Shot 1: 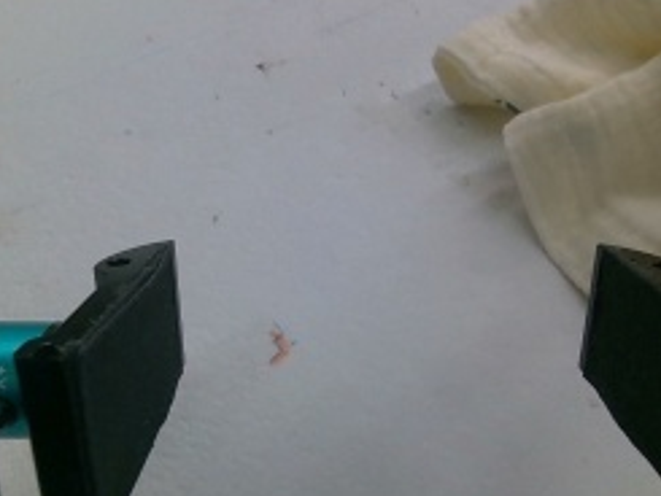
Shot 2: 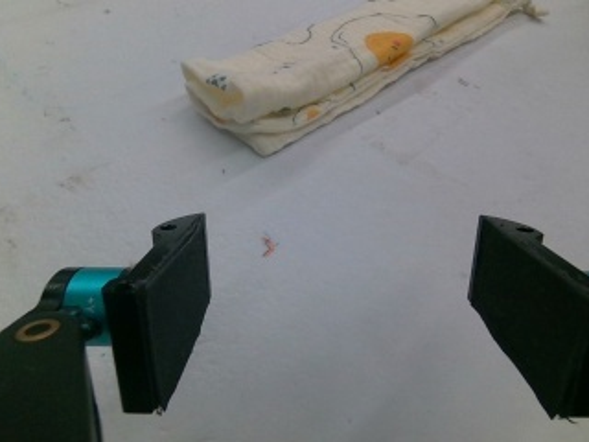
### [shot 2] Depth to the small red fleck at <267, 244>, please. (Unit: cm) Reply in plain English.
It's roughly 18.2 cm from the lens.

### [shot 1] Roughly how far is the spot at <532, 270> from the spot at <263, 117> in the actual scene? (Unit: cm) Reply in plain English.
Straight line: 11.8 cm.

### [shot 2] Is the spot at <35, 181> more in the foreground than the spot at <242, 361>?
No

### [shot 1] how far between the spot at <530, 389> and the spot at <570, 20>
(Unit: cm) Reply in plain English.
Around 13.4 cm.

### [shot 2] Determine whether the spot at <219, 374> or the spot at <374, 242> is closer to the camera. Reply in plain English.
The spot at <219, 374>, by the look of it.

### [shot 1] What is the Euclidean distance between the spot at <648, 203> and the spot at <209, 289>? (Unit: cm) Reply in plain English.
Roughly 13.8 cm in a straight line.

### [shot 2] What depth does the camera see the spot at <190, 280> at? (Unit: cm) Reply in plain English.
Somewhere near 9.1 cm.

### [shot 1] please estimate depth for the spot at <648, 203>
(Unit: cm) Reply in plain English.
Its depth is about 18.0 cm.

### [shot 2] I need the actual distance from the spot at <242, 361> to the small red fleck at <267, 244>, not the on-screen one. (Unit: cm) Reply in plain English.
About 5.4 cm apart.

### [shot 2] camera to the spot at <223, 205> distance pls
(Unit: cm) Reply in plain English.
I'd estimate 19.6 cm.

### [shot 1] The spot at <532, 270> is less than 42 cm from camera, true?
Yes

